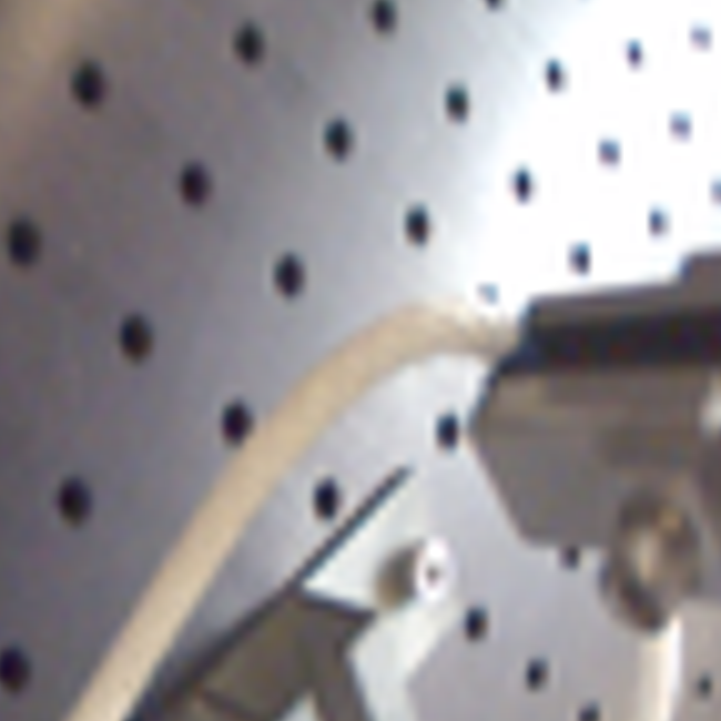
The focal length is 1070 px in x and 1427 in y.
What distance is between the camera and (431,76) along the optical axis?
0.759 feet

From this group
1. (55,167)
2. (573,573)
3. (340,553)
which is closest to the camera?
(55,167)

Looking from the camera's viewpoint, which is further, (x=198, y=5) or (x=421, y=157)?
(x=421, y=157)

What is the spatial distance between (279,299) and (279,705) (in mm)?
60

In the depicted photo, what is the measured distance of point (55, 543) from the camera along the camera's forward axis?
177mm

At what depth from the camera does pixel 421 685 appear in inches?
9.11

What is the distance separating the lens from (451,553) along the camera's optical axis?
0.776ft

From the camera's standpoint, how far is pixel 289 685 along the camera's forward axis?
0.183 m

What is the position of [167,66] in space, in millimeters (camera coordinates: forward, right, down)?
(191, -35, -41)

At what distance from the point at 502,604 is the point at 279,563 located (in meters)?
0.065

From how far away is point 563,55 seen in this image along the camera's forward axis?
0.260 meters

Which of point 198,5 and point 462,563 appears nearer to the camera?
point 198,5

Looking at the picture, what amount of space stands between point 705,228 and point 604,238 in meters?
0.049

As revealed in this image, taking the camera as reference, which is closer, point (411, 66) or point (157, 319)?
point (157, 319)

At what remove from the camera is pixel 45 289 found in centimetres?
17.6

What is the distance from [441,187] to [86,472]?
94mm

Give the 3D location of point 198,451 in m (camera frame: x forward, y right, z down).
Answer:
(0.196, -0.030, 0.013)

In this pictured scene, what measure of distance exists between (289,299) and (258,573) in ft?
0.133

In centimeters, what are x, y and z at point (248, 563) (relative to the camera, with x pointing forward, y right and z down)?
(20.3, -2.1, 2.9)

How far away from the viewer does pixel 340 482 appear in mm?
217

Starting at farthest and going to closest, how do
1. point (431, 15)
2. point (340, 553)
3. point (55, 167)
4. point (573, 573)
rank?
point (573, 573), point (431, 15), point (340, 553), point (55, 167)

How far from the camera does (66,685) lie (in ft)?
0.585

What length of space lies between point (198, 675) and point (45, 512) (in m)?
0.039
